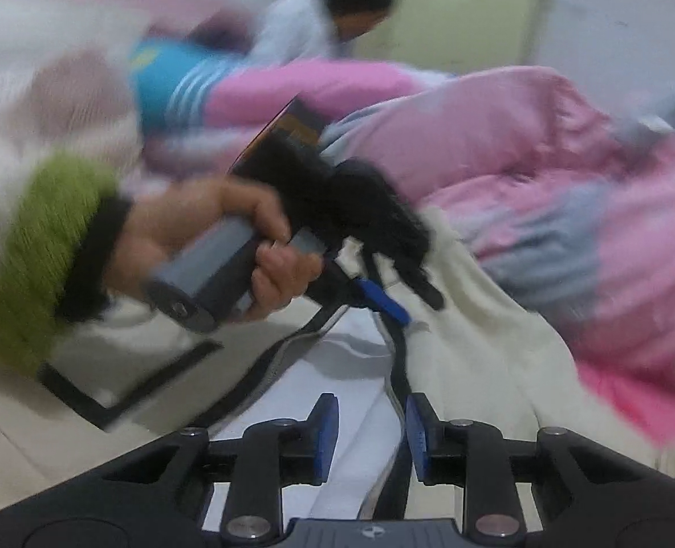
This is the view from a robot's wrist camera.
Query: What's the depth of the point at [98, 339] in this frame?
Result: approx. 264 millimeters
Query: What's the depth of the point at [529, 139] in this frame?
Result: approx. 535 millimeters
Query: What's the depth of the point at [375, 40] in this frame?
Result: approx. 2063 millimeters
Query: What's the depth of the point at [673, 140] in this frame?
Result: approx. 433 millimeters
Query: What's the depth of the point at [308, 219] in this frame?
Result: approx. 271 millimeters
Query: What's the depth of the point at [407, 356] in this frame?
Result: approx. 314 millimeters
